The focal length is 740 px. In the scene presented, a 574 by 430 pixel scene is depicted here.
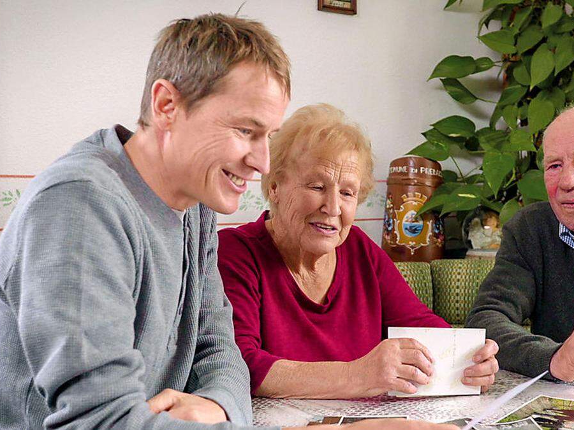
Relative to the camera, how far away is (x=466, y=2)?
337 cm

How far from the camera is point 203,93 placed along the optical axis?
3.46 feet

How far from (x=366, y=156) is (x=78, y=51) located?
1.29 meters

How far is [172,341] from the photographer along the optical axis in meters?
1.21

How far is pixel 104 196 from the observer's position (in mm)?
959

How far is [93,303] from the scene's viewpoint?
88cm

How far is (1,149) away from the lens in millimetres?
2471

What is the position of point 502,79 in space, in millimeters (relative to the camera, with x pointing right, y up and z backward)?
(1000, 627, -3424)

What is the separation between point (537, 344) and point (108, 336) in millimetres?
1043

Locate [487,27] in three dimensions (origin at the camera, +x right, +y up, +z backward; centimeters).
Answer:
(93, 87, -342)

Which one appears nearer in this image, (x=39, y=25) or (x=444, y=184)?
(x=39, y=25)

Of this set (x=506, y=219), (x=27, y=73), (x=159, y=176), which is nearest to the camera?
(x=159, y=176)

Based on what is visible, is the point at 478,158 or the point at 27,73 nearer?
the point at 27,73

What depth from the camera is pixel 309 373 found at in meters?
1.43

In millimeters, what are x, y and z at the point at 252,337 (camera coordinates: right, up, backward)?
(-74, -265, -1594)

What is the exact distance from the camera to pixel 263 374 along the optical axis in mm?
1456

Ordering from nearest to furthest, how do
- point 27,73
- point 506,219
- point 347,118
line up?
point 347,118, point 27,73, point 506,219

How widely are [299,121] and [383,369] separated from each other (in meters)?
0.68

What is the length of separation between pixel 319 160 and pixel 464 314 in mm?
974

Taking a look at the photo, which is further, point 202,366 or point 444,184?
point 444,184

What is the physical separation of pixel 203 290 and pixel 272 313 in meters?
0.39

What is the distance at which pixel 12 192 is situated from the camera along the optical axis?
2504mm

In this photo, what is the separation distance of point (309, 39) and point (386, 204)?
2.50ft
